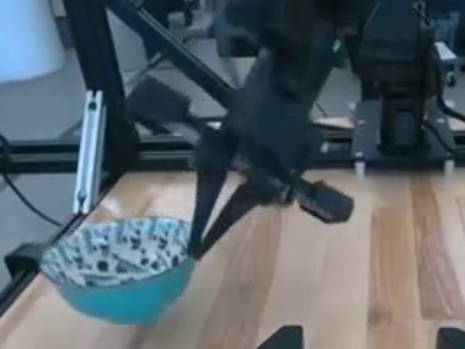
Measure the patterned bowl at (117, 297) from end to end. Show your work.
Actual size ≈ 12.2 cm
Endpoints: (42, 271), (190, 271)
Apparent size = 190 - 42 = 148 px
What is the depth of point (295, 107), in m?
0.412
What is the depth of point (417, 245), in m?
0.549
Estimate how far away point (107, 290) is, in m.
0.420
